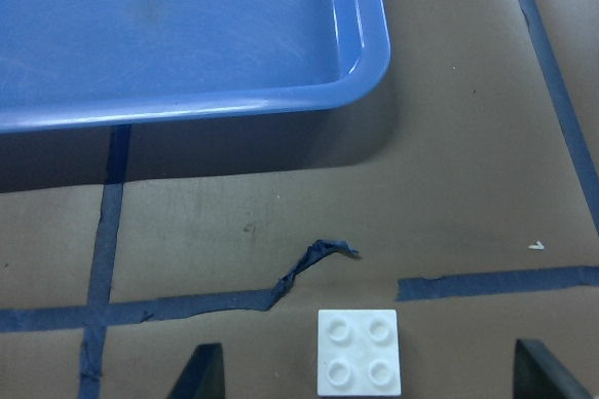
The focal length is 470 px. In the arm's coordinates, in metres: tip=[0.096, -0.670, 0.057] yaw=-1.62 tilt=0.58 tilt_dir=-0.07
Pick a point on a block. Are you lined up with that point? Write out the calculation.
Block: at (357, 339)
Going straight down, the gripper lands at: (363, 365)
Gap right in the picture ≈ -0.001 m
Gap up in the picture ≈ 0.010 m
Picture right, in the arm's axes = (cos(yaw), sin(yaw)) = (cos(-1.62), sin(-1.62)) = (-0.049, -0.999)
Picture up, in the arm's axes = (-sin(yaw), cos(yaw)) = (0.999, -0.049)
Move = gap right * picture right + gap up * picture up = -0.001 * (-0.049, -0.999) + 0.010 * (0.999, -0.049) = (0.010, 0.001) m
Goal = tip + move = (0.096, -0.670) + (0.010, 0.001) = (0.106, -0.669) m
Length of the move = sqrt(0.010^2 + 0.001^2) = 0.010 m
Lined up (within 0.02 m)? 0.010 < 0.02, so yes
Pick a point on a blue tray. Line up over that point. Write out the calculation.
Blue tray: at (126, 27)
Going straight down, the gripper lands at: (363, 365)
Gap right in the picture ≈ -0.131 m
Gap up in the picture ≈ 0.193 m
Picture right, in the arm's axes = (cos(yaw), sin(yaw)) = (cos(-1.62), sin(-1.62)) = (-0.049, -0.999)
Picture up, in the arm's axes = (-sin(yaw), cos(yaw)) = (0.999, -0.049)
Move = gap right * picture right + gap up * picture up = -0.131 * (-0.049, -0.999) + 0.193 * (0.999, -0.049) = (0.199, 0.121) m
Goal = tip + move = (0.096, -0.670) + (0.199, 0.121) = (0.295, -0.549) m
Length of the move = sqrt(0.199^2 + 0.121^2) = 0.233 m
Lined up already (within 0.02 m)? 0.233 >= 0.02, so no
